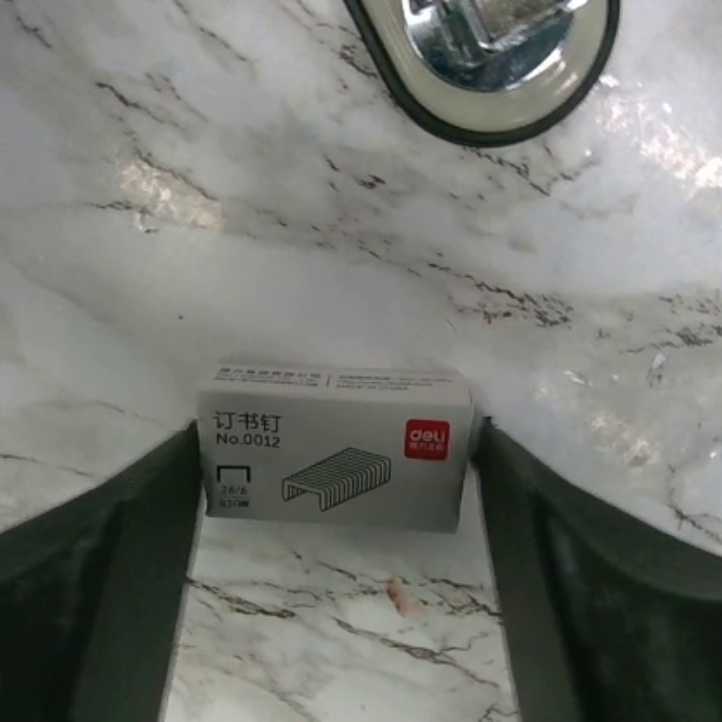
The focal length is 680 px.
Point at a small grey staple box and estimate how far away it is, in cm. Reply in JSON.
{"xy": [337, 450], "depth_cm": 13.7}
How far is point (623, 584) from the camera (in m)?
0.068
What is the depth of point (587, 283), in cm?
13.8
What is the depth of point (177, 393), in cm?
15.1
